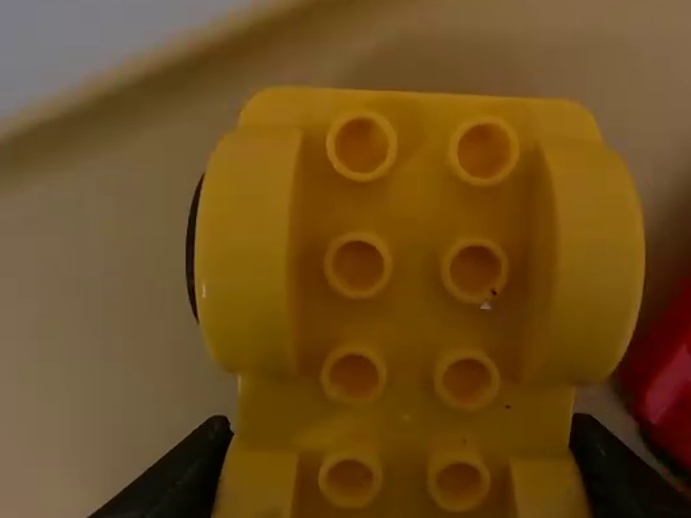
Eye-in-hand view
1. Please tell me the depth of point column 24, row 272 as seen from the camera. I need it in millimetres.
108
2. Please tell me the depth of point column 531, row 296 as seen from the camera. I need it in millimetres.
69
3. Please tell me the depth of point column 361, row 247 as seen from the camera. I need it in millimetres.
72
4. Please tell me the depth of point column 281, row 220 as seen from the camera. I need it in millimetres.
64
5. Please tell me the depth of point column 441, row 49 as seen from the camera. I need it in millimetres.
94
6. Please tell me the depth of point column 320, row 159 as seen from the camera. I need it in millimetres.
72
